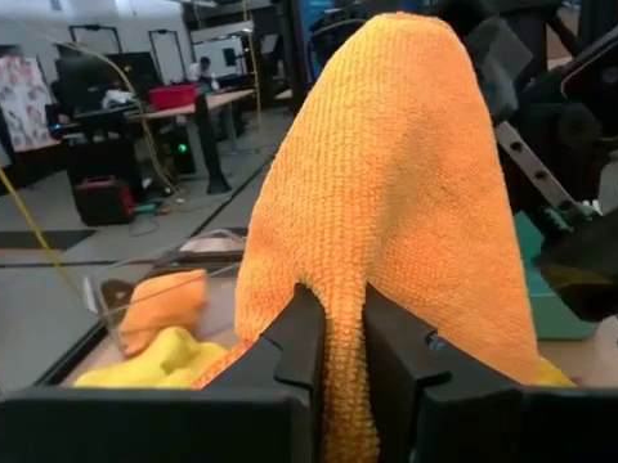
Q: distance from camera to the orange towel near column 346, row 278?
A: Depth: 0.10 meters.
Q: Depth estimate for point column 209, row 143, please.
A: 4.39 meters or so.
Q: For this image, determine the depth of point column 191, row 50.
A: It's about 5.28 meters away.
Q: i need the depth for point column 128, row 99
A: Somewhere near 4.41 meters.
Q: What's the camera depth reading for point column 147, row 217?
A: I'd say 3.91 meters.
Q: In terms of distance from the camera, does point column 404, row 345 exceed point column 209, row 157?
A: No.
